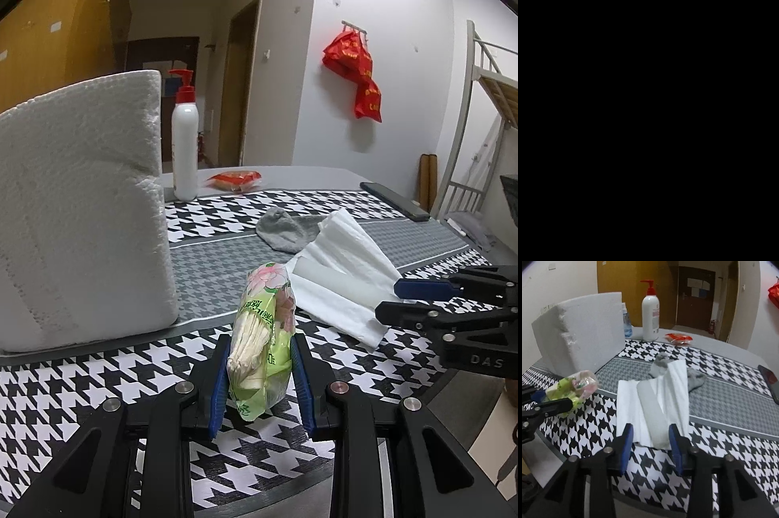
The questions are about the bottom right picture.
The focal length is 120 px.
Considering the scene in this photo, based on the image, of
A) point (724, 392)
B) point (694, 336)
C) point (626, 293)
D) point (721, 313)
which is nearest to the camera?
point (724, 392)

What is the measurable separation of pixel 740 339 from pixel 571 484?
1717mm

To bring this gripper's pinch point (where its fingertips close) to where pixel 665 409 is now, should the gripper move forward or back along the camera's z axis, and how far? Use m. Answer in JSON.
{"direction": "forward", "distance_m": 0.030}

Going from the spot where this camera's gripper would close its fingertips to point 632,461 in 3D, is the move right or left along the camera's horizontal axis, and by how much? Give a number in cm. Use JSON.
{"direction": "left", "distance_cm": 2.2}

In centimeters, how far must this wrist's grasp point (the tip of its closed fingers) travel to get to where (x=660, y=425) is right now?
1.9

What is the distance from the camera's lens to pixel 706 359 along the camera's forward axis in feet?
0.918

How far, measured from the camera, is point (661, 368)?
22.9 centimetres

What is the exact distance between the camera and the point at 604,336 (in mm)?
229

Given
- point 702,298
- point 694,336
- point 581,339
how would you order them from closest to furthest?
point 581,339 → point 694,336 → point 702,298

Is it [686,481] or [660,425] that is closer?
[686,481]

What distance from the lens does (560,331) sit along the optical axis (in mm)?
137

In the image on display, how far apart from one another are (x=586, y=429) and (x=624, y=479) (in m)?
0.085

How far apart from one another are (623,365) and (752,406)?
0.279m

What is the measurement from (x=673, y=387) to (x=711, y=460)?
0.106 metres

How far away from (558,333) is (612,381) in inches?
5.36

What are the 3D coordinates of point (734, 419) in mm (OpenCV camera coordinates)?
(132, 45, 153)

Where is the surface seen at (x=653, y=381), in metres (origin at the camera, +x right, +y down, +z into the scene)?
(0.005, -0.013, 0.195)

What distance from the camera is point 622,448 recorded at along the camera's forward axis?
3.15 inches

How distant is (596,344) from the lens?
21.3 cm

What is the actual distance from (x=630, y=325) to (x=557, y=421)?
0.376 meters

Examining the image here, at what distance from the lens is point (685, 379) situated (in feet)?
0.516

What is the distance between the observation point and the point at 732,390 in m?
0.200

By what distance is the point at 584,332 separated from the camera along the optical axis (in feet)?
0.572

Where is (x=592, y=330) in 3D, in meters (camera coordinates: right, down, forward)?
(-0.109, -0.112, 0.189)

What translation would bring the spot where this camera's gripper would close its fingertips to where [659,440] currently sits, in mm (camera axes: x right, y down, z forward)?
(9, 16, 3)

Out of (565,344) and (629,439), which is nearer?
(629,439)

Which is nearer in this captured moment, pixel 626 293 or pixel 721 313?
pixel 626 293
